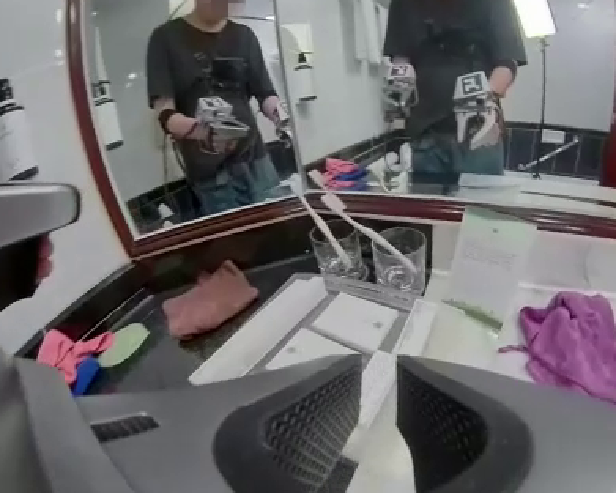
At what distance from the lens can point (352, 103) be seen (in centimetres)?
102.6

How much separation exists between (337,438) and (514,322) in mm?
284

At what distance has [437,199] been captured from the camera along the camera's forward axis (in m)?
0.298

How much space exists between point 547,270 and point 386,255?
0.820 feet

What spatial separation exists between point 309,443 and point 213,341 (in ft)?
1.102

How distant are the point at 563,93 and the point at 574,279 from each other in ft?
6.436

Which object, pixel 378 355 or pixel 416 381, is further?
pixel 378 355

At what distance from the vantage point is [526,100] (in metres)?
1.093

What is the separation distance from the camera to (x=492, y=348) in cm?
21.7

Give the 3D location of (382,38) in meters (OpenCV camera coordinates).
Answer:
(0.319, -1.119, 0.973)

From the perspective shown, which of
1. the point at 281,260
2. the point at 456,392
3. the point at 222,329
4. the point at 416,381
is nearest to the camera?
the point at 456,392

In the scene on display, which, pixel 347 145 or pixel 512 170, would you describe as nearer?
pixel 347 145

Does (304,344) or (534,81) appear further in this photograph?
(534,81)

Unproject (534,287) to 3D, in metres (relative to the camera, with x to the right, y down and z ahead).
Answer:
(0.334, 0.070, 0.250)

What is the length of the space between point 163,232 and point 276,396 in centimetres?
48.3

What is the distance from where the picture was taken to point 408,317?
9.90 inches

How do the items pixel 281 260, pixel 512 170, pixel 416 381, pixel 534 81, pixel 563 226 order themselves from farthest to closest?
1. pixel 512 170
2. pixel 534 81
3. pixel 281 260
4. pixel 563 226
5. pixel 416 381

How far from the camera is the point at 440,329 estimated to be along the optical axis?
266mm

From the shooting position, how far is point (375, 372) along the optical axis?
0.215 m

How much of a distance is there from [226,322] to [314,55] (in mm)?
934

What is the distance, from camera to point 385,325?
254mm

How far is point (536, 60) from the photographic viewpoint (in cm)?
86.9

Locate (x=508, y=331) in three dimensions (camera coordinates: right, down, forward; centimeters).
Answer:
(24.5, 11.6, 22.2)
